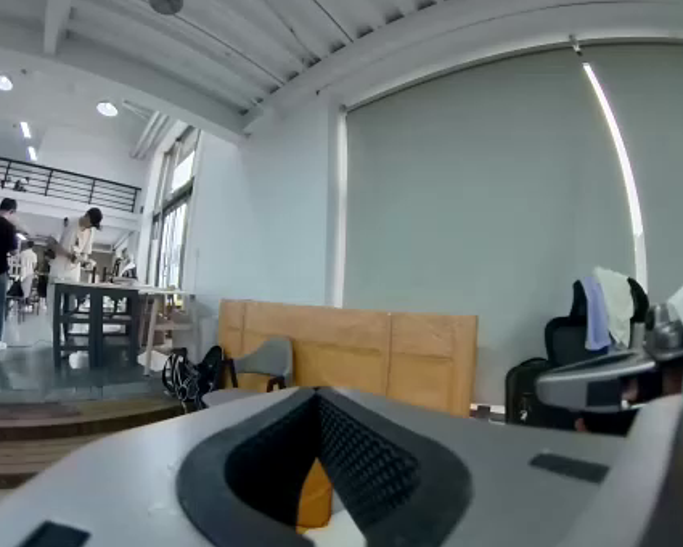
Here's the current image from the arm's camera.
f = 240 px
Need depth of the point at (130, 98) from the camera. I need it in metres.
1.296 m
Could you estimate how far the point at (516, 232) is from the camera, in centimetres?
112.0 cm
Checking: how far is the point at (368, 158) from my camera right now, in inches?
63.6 in
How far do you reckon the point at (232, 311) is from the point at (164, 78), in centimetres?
217.9 cm
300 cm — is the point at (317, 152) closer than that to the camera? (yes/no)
yes
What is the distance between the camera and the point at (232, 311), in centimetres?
194.3 cm
